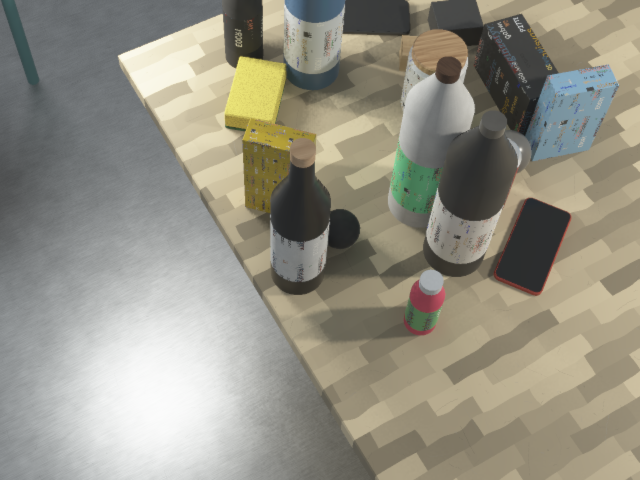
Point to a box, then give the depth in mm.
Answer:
[457, 19], 1623 mm

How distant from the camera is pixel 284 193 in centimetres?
124.4

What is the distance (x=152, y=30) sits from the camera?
101.46 inches

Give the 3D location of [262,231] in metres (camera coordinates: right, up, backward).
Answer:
(-0.082, 0.012, -1.471)

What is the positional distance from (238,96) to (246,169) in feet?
0.609

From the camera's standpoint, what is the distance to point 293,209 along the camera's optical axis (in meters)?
1.247

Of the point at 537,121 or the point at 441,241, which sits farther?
the point at 537,121

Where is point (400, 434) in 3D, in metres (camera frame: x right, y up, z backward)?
(0.104, -0.252, -1.331)

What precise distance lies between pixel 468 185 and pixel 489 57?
393mm

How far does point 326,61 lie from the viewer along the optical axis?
5.073 ft

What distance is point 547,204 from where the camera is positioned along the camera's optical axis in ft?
4.931

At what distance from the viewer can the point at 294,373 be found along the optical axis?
2140 mm

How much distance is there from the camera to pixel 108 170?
7.769 ft

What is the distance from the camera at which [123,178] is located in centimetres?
235.9

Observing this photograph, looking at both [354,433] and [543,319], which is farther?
[543,319]

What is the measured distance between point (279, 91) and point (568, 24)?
0.504 meters

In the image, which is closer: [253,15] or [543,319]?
[543,319]

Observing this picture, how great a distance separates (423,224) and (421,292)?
18.4cm
